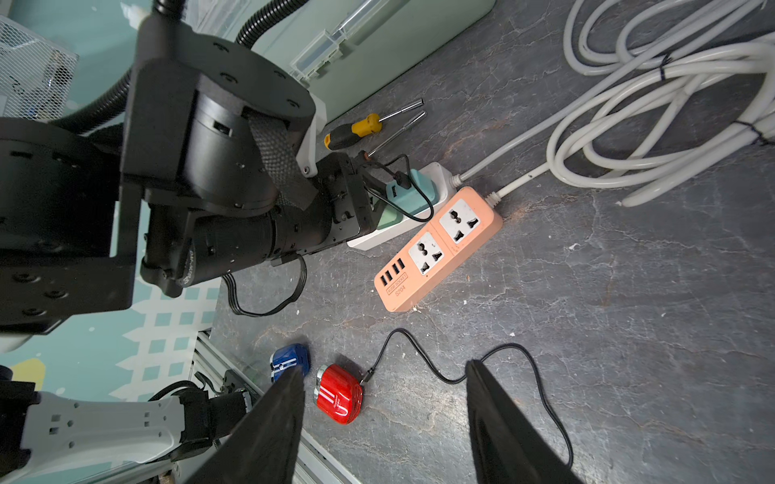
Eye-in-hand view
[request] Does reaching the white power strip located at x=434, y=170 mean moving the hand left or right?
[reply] Right, judging by the image.
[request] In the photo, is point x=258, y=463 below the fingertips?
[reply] Yes.
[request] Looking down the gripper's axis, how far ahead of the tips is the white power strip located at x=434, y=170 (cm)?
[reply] The white power strip located at x=434, y=170: 24.9 cm.
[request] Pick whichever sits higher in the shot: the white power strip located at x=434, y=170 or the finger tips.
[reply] The white power strip located at x=434, y=170 is higher in the shot.
